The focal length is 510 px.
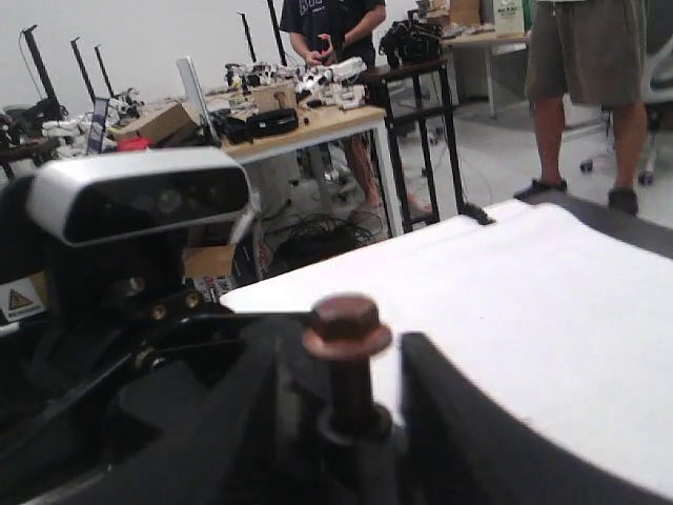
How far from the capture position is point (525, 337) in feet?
1.654

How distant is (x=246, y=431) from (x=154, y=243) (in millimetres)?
133

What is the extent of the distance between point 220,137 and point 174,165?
185.9 centimetres

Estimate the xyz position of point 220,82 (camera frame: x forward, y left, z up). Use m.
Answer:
(4.552, 1.030, 1.295)

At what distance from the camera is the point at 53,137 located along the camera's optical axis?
226.4cm

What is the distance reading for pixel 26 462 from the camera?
0.142 metres

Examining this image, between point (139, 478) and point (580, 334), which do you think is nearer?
point (139, 478)

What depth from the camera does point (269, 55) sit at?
4.576 m

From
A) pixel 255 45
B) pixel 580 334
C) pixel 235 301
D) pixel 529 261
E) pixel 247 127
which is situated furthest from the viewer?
pixel 255 45

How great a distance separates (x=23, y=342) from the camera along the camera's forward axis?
0.200 m

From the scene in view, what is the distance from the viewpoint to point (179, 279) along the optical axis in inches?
8.27

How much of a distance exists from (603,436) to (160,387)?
0.355 meters

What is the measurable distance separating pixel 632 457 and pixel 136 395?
0.356 meters

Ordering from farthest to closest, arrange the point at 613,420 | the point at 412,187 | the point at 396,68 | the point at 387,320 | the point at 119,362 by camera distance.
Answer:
the point at 412,187, the point at 396,68, the point at 387,320, the point at 613,420, the point at 119,362

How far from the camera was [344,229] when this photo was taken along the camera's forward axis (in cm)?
231.3

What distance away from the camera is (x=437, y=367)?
3.84 inches

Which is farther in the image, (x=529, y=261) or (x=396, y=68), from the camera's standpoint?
(x=396, y=68)

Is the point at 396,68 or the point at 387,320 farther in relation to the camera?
the point at 396,68

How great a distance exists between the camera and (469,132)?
4.196 meters

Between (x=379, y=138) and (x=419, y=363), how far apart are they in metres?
1.863

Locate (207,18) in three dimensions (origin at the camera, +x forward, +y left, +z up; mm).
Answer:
(4354, 1089, 1775)

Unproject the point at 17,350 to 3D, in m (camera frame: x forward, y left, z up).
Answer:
(0.202, 0.125, -0.047)

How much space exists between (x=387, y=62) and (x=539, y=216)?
158.7 centimetres
